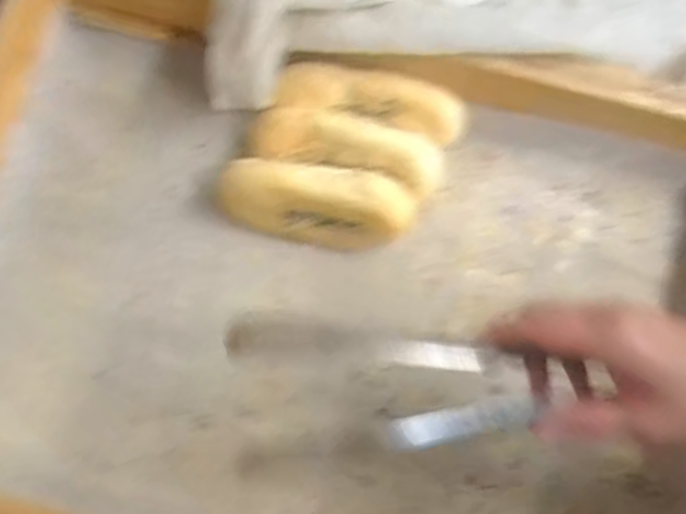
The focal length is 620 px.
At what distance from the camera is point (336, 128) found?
1.528 ft

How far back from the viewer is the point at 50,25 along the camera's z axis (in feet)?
1.71

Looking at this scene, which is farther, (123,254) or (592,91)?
(123,254)

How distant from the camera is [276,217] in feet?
1.54

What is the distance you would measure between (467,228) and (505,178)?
0.05 metres

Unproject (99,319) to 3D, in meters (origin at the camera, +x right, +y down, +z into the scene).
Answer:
(-0.191, 0.049, 0.488)

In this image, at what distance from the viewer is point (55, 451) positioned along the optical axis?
1.507 feet

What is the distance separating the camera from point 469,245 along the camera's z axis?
1.644 feet

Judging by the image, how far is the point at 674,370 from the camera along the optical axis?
0.31m

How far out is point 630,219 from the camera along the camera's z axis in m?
0.50

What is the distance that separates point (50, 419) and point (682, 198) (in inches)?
20.78

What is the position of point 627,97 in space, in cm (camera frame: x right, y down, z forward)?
(20.4, -11.4, 44.5)

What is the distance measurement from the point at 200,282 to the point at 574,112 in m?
0.32

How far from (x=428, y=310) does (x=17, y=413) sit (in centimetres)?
32.3

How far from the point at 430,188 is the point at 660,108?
0.570 ft

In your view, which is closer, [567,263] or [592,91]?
[592,91]

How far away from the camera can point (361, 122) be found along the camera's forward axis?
0.48m

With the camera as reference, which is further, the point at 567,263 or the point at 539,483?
the point at 567,263

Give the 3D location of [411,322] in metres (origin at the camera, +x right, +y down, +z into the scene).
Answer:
(0.053, 0.051, 0.480)

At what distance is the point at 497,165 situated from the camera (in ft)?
1.67

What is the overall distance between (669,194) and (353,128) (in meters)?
0.26
